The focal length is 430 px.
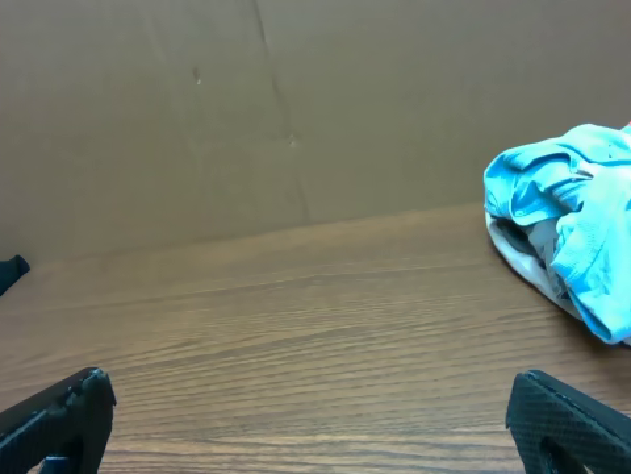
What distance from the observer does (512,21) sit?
497 millimetres

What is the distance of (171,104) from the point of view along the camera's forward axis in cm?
57.9

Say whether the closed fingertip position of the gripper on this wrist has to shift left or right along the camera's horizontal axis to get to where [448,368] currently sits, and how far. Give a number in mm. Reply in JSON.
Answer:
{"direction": "right", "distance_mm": 108}

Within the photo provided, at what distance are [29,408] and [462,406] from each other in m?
0.296

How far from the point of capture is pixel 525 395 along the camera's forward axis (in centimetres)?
9.0

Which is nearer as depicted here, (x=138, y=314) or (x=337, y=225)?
(x=138, y=314)

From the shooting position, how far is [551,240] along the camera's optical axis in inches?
13.84

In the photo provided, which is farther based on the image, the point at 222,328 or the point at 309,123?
the point at 309,123

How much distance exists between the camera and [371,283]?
474 millimetres

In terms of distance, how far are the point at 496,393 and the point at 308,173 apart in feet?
1.275

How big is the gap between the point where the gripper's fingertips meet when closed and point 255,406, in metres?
0.275

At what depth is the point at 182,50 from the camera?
0.544m

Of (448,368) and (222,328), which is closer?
(448,368)

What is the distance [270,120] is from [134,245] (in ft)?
1.037

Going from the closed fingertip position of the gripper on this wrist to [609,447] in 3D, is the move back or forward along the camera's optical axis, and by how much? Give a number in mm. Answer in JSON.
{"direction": "back", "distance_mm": 29}

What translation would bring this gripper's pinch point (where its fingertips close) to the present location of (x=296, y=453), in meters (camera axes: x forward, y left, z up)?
(0.204, 0.012, -0.117)

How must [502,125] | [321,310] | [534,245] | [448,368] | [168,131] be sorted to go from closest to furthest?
[448,368], [534,245], [321,310], [502,125], [168,131]

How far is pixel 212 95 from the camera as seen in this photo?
1.865 ft

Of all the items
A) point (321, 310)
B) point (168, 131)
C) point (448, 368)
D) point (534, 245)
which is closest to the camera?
point (448, 368)

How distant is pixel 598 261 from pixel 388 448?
0.192 m

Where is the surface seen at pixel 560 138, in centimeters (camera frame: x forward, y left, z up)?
(39.4, -22.7, 9.1)

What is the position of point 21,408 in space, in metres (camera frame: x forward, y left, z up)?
(0.071, 0.050, -0.029)

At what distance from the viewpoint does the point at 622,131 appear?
41.2cm

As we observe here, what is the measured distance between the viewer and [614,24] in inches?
19.25

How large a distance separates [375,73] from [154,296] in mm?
401

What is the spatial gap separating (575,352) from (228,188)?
0.476 meters

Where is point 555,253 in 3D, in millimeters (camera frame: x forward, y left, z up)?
(312, -176, -12)
